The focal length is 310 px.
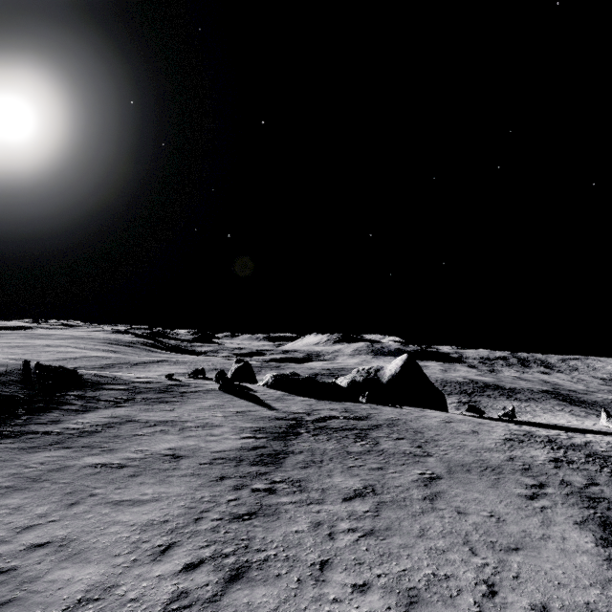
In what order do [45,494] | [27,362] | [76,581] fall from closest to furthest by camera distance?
[76,581] < [45,494] < [27,362]

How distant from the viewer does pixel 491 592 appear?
743cm

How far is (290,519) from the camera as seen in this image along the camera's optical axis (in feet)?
32.3

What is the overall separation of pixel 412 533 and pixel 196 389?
2202 cm

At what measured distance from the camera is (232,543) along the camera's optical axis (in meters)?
8.52

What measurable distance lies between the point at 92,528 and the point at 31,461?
6.25 meters

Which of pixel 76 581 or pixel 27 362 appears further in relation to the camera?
pixel 27 362

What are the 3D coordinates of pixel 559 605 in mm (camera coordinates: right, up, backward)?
(5944, -7019, -7164)

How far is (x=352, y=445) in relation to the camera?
17.3 meters

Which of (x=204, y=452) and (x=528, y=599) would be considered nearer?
(x=528, y=599)

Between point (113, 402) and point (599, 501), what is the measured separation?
26.9m

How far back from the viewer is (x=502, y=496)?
1254 centimetres

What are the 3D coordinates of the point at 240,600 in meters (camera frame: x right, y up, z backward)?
(-1.43, -6.43, -6.69)

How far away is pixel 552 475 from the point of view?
15148 millimetres

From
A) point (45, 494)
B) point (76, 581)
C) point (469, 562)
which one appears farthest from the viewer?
point (45, 494)

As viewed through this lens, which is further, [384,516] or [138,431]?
[138,431]

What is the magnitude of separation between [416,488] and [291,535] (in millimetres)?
6307

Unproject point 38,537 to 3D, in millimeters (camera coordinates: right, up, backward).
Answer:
(-7138, -6193, -8172)

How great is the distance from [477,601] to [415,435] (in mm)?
13448

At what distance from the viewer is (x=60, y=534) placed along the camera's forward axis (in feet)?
27.5

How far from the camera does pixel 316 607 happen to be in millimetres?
6637

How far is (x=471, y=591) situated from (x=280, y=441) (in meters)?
11.0

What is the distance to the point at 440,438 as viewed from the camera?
19.9 metres
